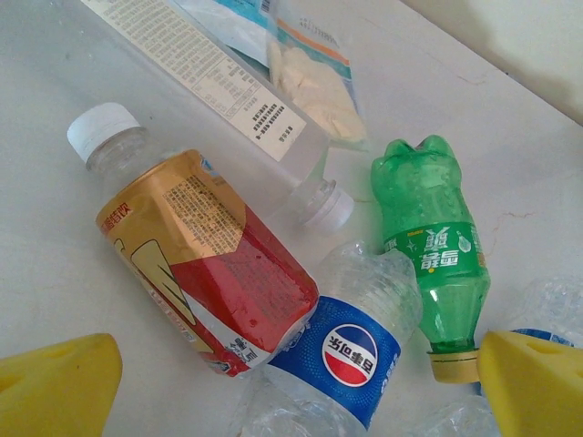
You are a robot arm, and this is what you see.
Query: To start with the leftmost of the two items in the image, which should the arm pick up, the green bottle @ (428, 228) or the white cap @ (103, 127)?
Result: The white cap.
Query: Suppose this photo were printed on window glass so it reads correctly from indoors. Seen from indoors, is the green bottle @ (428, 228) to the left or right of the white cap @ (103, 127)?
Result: Right.
